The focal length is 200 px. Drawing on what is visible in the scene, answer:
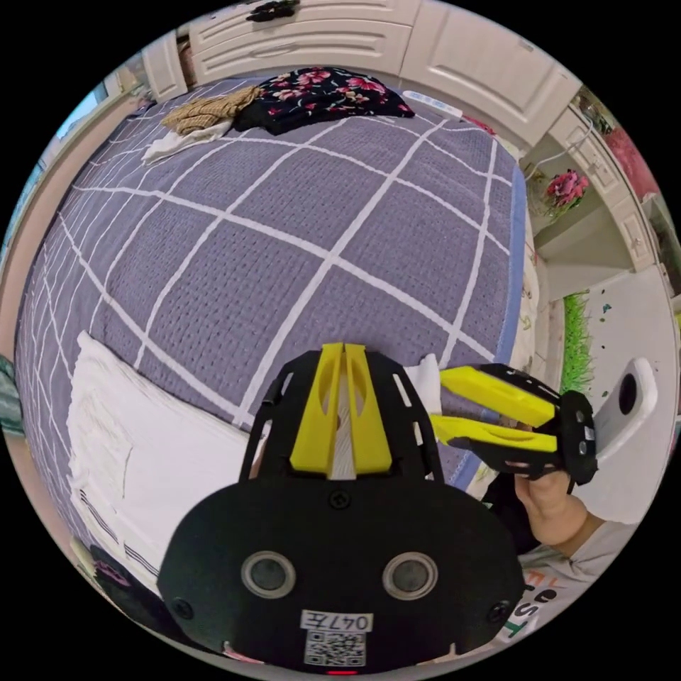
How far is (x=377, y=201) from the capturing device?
213 millimetres

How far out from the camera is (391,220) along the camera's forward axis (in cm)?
21.1

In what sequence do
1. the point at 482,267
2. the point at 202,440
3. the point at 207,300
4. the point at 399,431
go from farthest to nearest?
the point at 482,267 → the point at 207,300 → the point at 202,440 → the point at 399,431

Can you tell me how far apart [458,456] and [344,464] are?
0.127 metres

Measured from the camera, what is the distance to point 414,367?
18.6cm

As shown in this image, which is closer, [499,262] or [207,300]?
[207,300]

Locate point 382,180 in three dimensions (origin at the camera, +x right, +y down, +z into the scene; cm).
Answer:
(5.6, -23.1, 22.1)

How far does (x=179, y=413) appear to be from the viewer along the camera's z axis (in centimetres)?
15.3

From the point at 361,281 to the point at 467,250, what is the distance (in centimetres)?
16.0

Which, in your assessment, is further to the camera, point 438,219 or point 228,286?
point 438,219

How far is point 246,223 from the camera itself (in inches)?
7.57

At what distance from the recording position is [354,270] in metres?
0.197

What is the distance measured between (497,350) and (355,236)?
0.721ft

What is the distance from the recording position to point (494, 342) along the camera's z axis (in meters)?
0.205

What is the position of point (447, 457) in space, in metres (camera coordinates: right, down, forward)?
(0.112, 0.121, 0.175)

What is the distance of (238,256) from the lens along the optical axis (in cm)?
18.6

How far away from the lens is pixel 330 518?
0.041m

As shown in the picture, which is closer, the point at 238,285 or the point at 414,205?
the point at 238,285

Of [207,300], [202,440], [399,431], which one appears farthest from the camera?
[207,300]

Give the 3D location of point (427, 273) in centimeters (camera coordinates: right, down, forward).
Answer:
(9.6, -8.1, 20.6)

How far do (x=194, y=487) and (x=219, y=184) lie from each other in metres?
0.388

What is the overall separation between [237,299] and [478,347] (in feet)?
0.878

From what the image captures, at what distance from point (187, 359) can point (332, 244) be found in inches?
7.65
